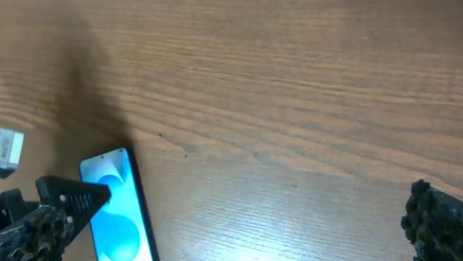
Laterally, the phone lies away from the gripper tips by 4.4 in to the left.
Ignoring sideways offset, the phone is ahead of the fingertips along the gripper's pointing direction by 8.5 in.
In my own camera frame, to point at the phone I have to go down.
